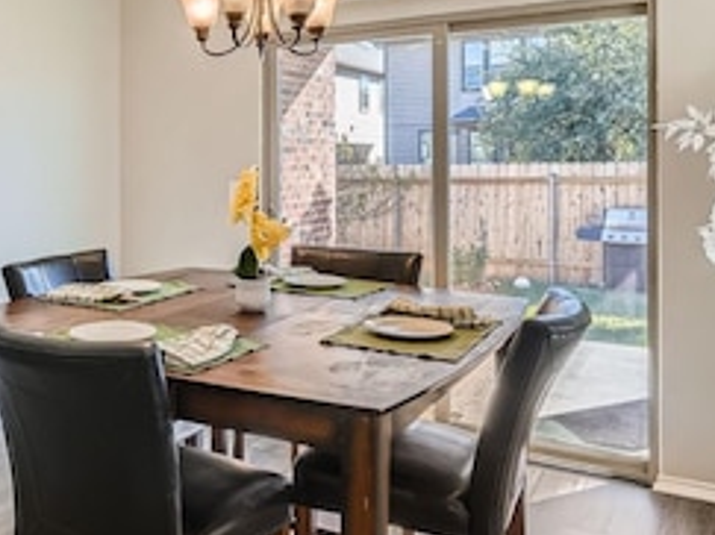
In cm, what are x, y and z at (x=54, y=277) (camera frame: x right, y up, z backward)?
(-108, -4, -281)

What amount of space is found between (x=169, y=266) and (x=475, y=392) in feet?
5.70

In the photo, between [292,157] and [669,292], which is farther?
[292,157]

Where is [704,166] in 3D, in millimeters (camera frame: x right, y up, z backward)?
(1257, 407, -3492)

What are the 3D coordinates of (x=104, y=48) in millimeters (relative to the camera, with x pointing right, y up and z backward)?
(-1451, 1260, -4463)

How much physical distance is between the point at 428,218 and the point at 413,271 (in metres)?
1.03

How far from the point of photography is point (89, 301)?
7.82 feet

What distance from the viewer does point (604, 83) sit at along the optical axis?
146 inches

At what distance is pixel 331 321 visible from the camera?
7.63 ft

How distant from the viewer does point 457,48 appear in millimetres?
3932

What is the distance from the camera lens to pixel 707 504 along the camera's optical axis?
3639mm

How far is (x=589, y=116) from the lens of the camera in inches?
148

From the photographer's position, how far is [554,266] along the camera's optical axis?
3904 mm

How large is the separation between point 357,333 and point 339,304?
44 centimetres

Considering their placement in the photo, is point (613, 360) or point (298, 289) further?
point (613, 360)

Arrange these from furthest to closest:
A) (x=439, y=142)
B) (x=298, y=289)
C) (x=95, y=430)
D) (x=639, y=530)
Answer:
1. (x=439, y=142)
2. (x=639, y=530)
3. (x=298, y=289)
4. (x=95, y=430)

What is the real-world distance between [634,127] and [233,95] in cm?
189

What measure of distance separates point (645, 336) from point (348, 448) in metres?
2.42

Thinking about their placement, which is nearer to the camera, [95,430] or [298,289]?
[95,430]

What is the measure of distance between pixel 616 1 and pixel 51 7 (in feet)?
8.78

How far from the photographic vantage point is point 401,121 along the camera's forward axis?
4.07 metres

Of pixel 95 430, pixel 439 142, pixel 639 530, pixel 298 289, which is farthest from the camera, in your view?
pixel 439 142

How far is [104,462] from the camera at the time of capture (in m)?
1.56
